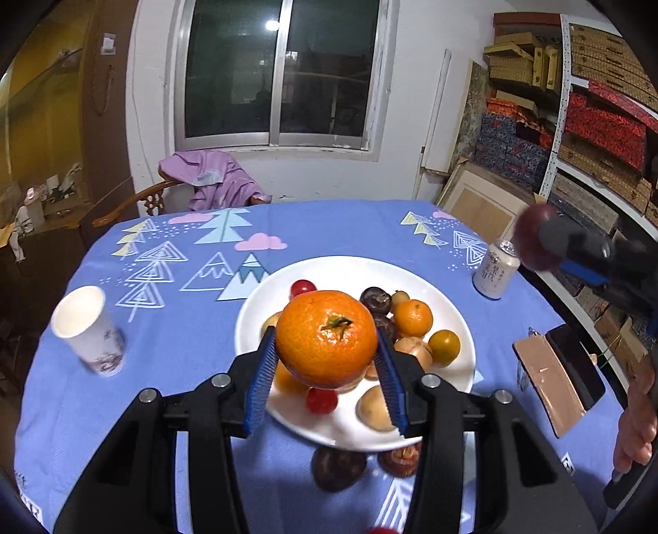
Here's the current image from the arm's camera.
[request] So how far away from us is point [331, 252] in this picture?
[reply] ~42.5 cm
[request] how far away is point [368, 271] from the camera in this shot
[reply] ~35.0 cm
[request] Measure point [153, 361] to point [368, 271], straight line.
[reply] ~29.9 cm
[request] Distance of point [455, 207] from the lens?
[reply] ~133.6 cm
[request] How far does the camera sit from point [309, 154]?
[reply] ~125.4 cm
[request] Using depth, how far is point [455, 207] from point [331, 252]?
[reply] ~124.1 cm
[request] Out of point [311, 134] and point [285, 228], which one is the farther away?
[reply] Point [311, 134]
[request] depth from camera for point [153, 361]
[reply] ~22.0 cm
